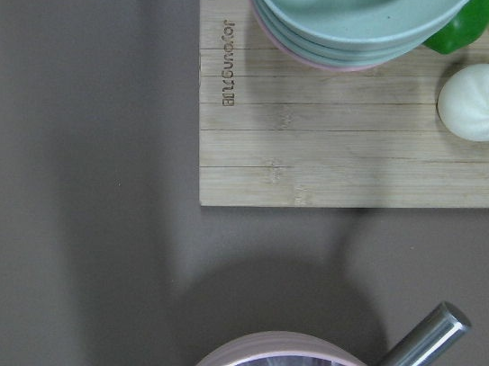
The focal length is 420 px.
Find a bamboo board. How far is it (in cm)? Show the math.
Pixel: (318, 151)
Edges: (200, 90), (438, 92)
Apparent size = √((438 - 200)² + (92 - 90)²) = 238 px
True size ≈ 19.5 cm
Distance = focal length · true size / apparent size = 420 · 19.5 / 238 = 34.4 cm
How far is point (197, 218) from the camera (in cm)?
36.3
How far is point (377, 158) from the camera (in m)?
0.346
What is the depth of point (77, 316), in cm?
37.2
